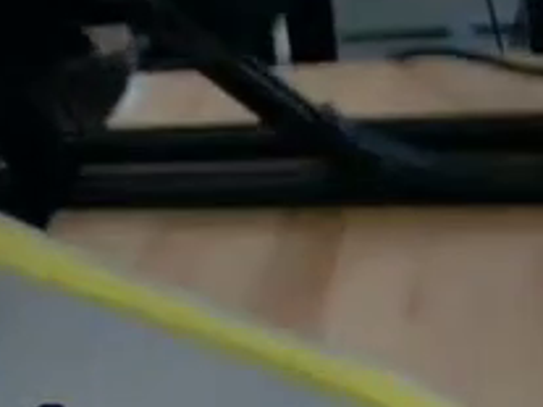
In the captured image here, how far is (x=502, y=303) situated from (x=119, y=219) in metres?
0.258

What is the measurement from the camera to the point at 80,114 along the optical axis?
2.020ft

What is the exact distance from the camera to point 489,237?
510mm

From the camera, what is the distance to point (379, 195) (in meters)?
0.546

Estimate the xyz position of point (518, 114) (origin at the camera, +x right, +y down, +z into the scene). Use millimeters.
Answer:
(156, -55, 563)

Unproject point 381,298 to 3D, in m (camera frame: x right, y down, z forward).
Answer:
(0.061, 0.054, 0.481)

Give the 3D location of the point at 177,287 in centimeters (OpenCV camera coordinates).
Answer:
(-5.8, 5.1, 51.4)

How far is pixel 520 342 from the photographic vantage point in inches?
17.38

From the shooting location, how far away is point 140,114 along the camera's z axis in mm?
658

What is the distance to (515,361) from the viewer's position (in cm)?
43.2

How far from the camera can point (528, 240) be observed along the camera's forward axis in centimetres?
50.3

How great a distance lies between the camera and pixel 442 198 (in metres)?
0.539

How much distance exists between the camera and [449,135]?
57.0 cm
